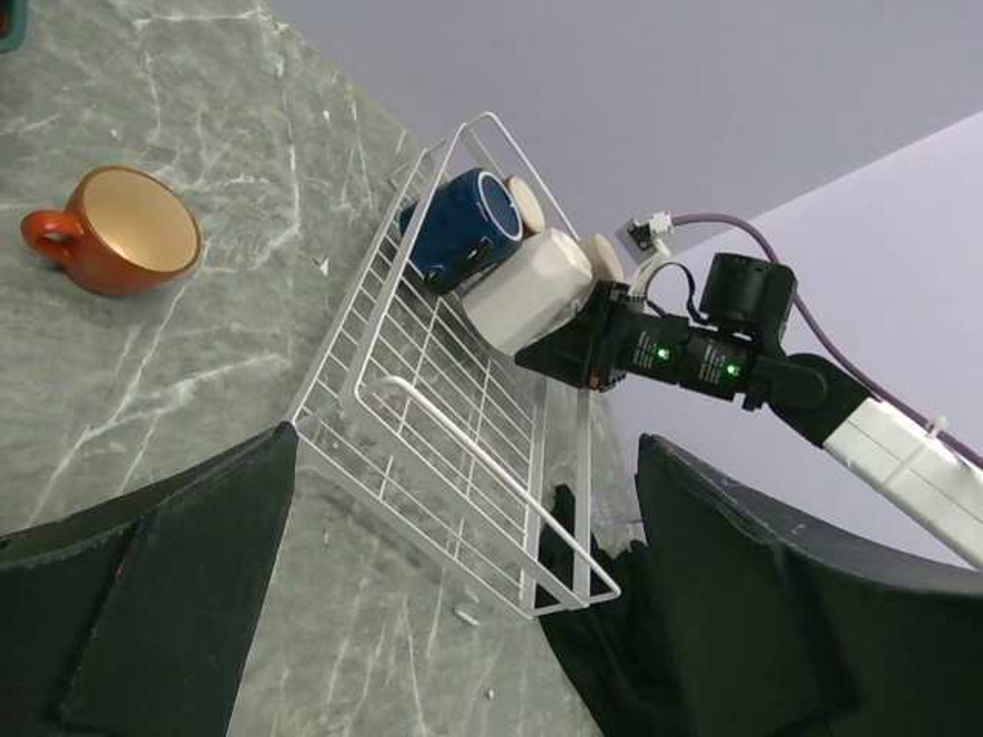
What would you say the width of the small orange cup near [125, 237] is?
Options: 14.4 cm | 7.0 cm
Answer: 7.0 cm
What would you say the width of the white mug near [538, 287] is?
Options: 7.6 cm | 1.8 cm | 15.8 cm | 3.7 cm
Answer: 7.6 cm
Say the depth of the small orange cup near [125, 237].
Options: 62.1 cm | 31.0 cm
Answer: 31.0 cm
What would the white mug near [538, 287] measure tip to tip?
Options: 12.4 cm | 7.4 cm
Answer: 12.4 cm
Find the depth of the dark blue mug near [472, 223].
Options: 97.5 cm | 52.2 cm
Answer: 52.2 cm
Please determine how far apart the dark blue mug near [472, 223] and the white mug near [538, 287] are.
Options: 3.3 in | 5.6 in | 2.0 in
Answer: 3.3 in
